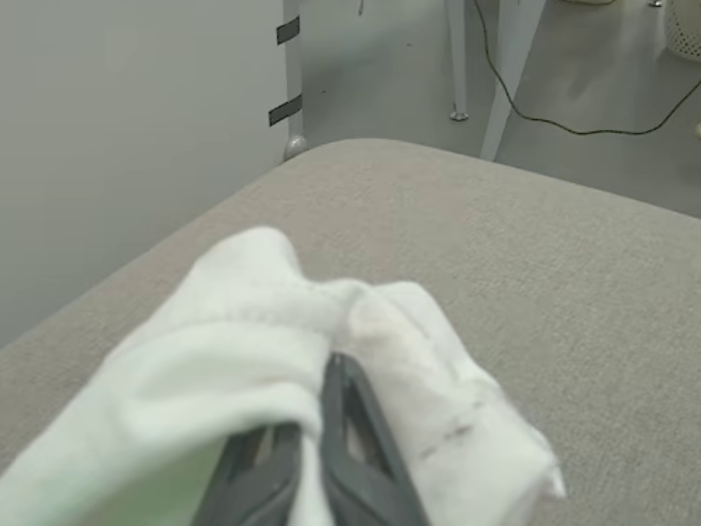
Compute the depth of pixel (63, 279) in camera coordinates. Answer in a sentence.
Seen from the camera, pixel (63, 279) lies at a depth of 65.3 centimeters.

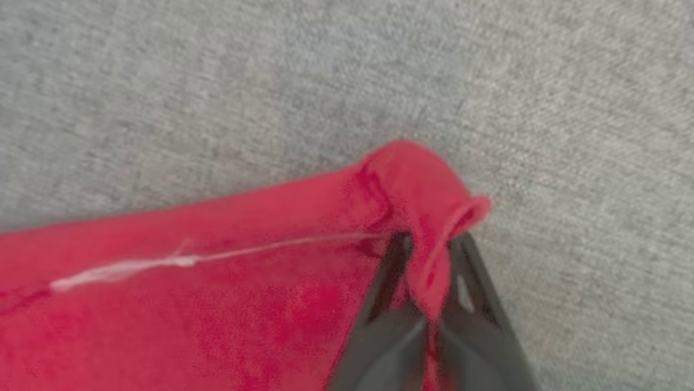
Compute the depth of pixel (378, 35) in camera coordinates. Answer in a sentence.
Seen from the camera, pixel (378, 35) lies at a depth of 10.1 centimeters.

